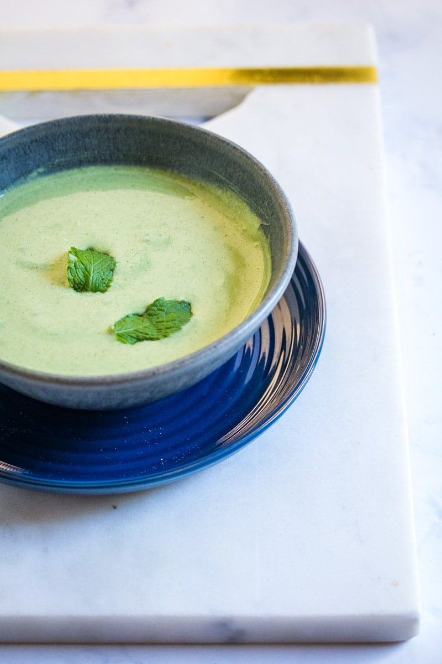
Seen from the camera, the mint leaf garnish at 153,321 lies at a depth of 48.5 cm.
